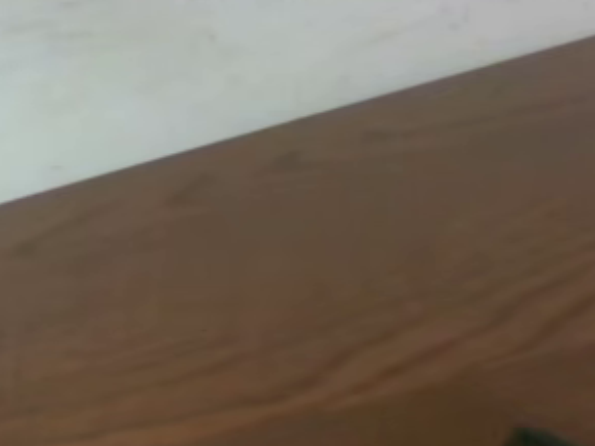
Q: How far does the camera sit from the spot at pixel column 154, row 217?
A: Looks like 518 mm.
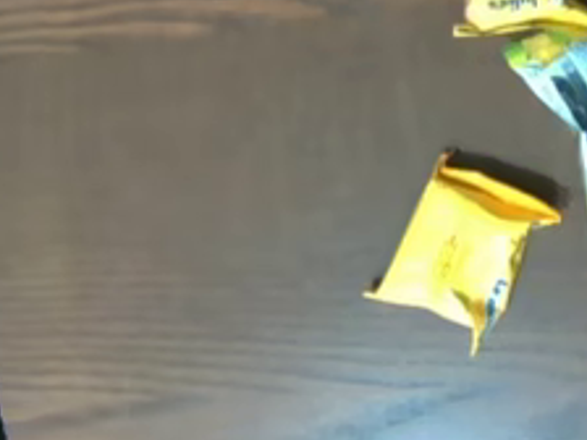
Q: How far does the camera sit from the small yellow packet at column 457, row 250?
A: Looks like 362 mm.
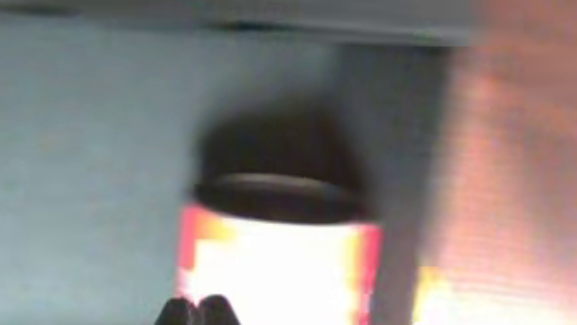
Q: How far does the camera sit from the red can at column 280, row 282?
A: Looks like 183 mm.
